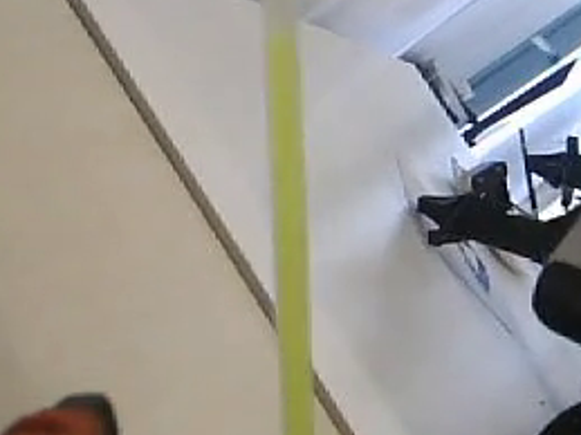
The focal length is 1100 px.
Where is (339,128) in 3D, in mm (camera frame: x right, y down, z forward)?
(71, -127, 1571)

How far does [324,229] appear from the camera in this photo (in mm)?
1201

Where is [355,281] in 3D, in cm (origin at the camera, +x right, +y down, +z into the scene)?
(7.0, 6.9, 118.8)

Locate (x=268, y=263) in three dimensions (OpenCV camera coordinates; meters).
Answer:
(-0.020, 0.041, 0.985)

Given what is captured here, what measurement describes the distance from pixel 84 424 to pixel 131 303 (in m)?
0.658

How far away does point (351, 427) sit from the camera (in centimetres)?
93.2

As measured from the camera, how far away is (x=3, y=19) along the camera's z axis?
0.875 metres

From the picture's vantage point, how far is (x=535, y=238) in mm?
1505

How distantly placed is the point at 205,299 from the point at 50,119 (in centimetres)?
17.8

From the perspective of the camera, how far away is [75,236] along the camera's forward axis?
754 mm

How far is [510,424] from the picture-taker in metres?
1.347

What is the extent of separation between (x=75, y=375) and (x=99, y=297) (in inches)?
3.39

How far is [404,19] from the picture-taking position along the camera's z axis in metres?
2.249

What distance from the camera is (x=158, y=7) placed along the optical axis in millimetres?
1180

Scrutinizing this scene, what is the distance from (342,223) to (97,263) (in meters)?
0.555

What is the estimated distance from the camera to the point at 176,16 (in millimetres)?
1216
